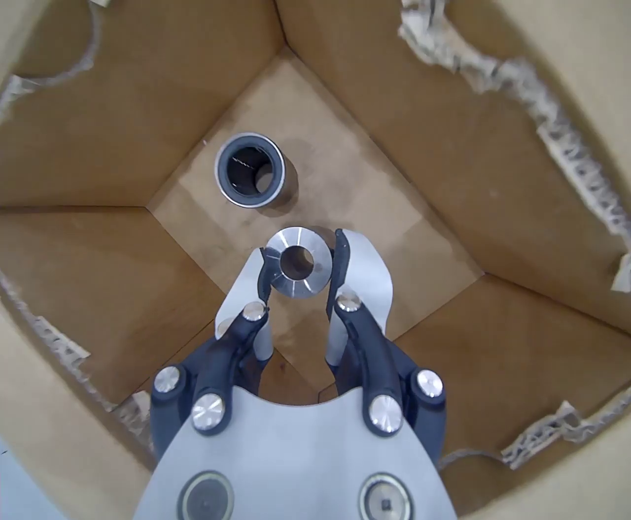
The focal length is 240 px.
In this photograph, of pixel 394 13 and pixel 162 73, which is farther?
pixel 162 73

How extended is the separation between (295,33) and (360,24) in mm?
98

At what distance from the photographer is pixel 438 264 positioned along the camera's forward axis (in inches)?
8.88

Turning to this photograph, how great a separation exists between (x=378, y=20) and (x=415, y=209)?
0.154 metres

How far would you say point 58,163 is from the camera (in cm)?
13.8

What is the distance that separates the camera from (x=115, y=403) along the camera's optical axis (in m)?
0.115

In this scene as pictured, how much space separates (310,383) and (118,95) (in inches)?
11.91

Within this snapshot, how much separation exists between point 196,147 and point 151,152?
48mm

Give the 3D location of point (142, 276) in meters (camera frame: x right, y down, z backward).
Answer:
(-0.135, 0.022, -0.185)

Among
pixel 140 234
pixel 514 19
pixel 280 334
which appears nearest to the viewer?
pixel 514 19

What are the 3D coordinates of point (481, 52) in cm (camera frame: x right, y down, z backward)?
(5.9, -6.7, -7.4)

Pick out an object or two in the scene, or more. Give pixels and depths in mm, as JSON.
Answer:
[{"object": "metal sleeve", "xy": [301, 285], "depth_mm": 124}]

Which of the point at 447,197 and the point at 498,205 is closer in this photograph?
the point at 498,205

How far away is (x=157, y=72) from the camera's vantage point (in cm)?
14.3

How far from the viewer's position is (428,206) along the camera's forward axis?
21.7 cm

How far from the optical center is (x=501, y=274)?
194 millimetres

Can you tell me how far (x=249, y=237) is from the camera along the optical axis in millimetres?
243

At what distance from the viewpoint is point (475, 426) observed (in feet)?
0.407
